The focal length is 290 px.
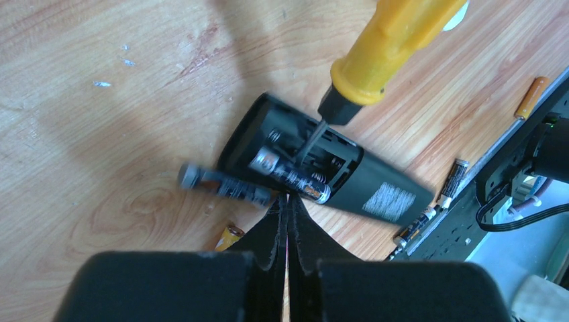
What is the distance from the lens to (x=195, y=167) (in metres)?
0.121

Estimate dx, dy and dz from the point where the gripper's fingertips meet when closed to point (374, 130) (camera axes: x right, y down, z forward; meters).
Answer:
(0.052, -0.037, 0.025)

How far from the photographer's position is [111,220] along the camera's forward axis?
0.362 ft

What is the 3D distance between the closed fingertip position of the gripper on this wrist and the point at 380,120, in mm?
75

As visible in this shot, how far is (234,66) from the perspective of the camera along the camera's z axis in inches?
4.58

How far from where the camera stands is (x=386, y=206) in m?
0.158

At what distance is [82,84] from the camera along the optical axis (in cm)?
9.1

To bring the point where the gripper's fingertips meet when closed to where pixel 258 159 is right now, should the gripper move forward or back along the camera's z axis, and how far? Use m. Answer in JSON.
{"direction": "back", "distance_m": 0.032}

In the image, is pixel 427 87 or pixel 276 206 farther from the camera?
pixel 427 87

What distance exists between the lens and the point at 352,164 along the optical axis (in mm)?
135

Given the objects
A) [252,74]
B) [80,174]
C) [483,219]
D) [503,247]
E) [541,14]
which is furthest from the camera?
[503,247]

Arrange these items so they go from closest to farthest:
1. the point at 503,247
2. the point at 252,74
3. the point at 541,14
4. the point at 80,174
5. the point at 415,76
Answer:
the point at 80,174 < the point at 252,74 < the point at 415,76 < the point at 541,14 < the point at 503,247

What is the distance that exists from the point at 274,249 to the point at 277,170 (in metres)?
0.047

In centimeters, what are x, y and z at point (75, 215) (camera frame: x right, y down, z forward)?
(-7.7, 1.9, 10.3)

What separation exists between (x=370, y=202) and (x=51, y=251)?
136 millimetres

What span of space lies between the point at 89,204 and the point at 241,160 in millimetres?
57

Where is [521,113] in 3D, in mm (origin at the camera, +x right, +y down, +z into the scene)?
(220, -48, 272)

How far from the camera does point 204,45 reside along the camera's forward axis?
0.107 m

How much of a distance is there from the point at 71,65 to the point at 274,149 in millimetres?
73

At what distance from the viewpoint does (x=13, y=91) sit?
0.274 ft

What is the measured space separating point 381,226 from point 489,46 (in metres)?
0.156

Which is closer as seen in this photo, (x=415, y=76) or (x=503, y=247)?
(x=415, y=76)

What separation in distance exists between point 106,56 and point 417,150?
0.627 ft

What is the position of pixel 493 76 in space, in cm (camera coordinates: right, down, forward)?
(16.5, -7.1, 23.2)

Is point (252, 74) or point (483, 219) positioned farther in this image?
point (483, 219)

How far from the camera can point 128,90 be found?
0.099 metres

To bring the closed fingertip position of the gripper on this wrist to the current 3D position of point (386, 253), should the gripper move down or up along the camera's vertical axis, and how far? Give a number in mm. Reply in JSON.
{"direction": "down", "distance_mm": 55}
